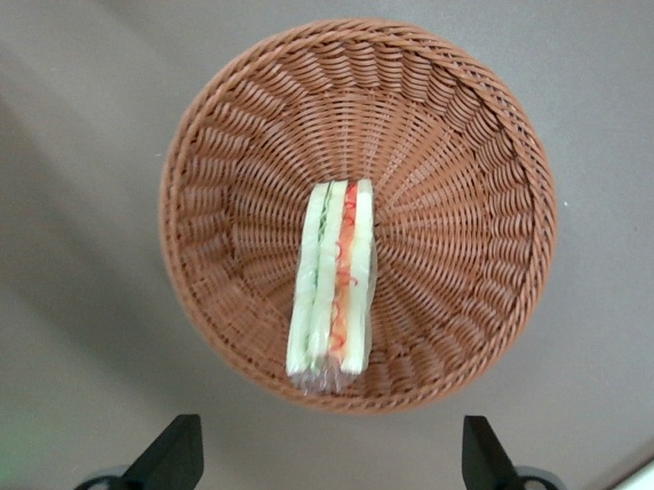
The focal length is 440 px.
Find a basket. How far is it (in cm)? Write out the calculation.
Position in the image: (481, 173)
Edge pixels: (180, 124), (534, 306)
Size in the image = sqrt((534 - 180)^2 + (306 - 124)^2) = 398 px
Physical size: about 28.7 cm
Depth = focal length * physical size / size in the image = 440 * 28.7 / 398 = 31.7 cm
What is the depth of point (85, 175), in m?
0.38
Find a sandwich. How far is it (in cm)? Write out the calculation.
Position in the image: (333, 287)
Edge pixels: (295, 282), (374, 287)
Size in the image = sqrt((374 - 295)^2 + (287 - 282)^2) = 79 px
Physical size: about 5.4 cm
Depth = focal length * physical size / size in the image = 440 * 5.4 / 79 = 30.1 cm
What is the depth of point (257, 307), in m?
0.39
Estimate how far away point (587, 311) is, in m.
0.38
